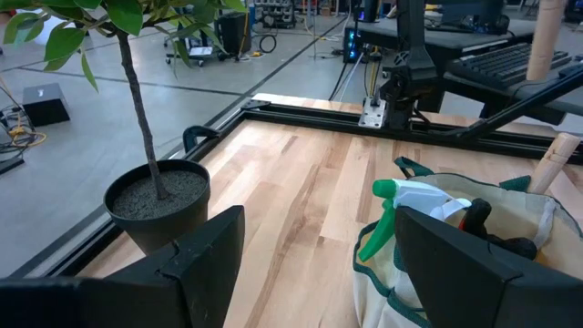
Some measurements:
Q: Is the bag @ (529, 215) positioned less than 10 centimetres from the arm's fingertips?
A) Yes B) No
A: B
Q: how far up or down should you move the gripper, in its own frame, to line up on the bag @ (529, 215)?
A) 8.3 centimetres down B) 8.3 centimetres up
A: A
